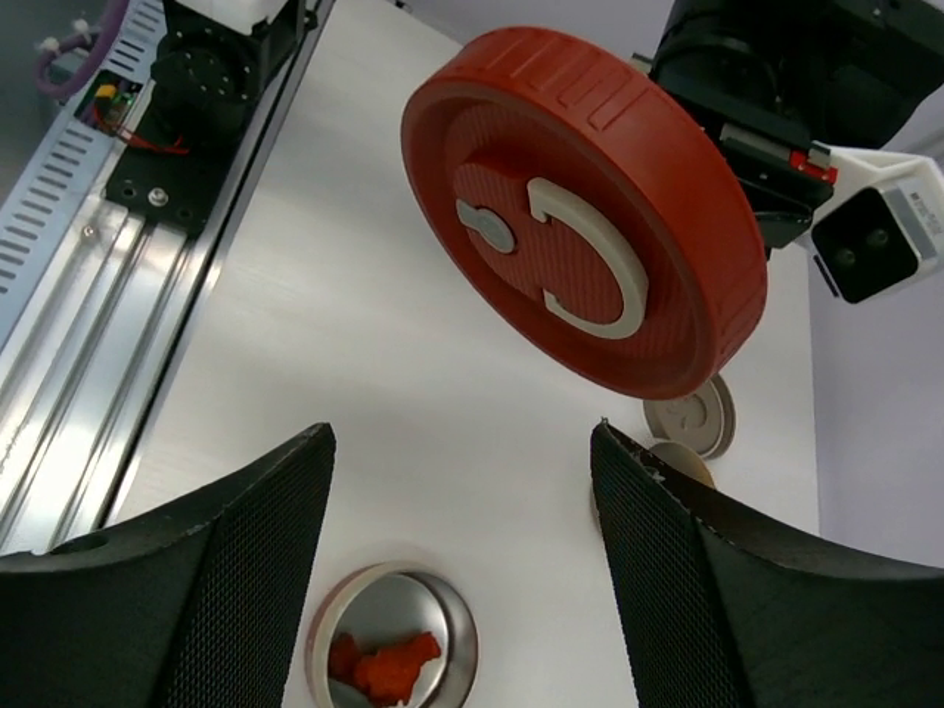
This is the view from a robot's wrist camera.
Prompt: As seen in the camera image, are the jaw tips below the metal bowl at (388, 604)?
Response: No.

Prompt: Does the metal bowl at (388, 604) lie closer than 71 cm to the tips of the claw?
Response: yes

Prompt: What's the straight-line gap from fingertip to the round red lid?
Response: The round red lid lies roughly 6.9 cm from the fingertips.

